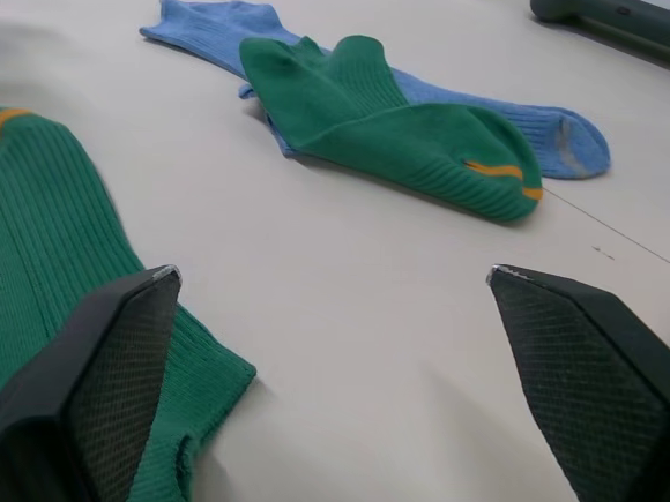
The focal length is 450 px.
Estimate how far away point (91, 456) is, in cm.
6.0
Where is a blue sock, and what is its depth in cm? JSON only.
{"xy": [571, 149], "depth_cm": 26.3}
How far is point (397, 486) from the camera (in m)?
0.133
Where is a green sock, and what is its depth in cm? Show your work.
Position in the image: (337, 106)
Edges: (241, 62), (537, 165)
Size in pixels = sqrt((537 - 241)^2 + (165 - 62)^2) = 313 px
Actual size: about 16.7 cm
Distance from the camera = focal length * actual size / size in pixels = 450 * 16.7 / 313 = 24.0 cm
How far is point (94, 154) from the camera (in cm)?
22.4
